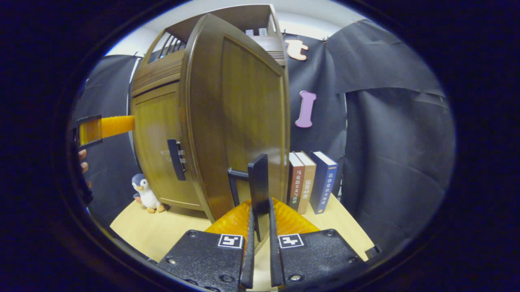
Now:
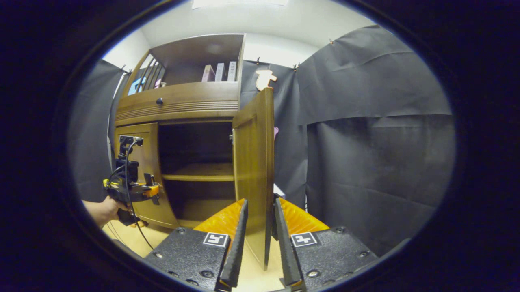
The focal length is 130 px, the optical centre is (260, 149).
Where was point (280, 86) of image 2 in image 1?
[313, 55]
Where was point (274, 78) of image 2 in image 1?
[305, 47]
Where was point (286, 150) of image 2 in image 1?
[326, 120]
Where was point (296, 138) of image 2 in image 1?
[335, 108]
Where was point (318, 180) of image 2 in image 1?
[359, 154]
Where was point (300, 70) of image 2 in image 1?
[331, 42]
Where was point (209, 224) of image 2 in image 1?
on the gripper
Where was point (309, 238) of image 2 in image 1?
on the gripper
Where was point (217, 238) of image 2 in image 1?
on the gripper
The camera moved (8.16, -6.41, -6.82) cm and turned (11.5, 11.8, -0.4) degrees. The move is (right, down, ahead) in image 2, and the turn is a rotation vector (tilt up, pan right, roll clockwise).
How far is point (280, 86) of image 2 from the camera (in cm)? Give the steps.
Match in image 1: (313, 55)
Lens distortion: too large to triangulate
Depth by eye ≈ 102.0 cm
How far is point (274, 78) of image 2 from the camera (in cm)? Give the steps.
Match in image 1: (305, 47)
Lens distortion: too large to triangulate
Depth by eye ≈ 99.9 cm
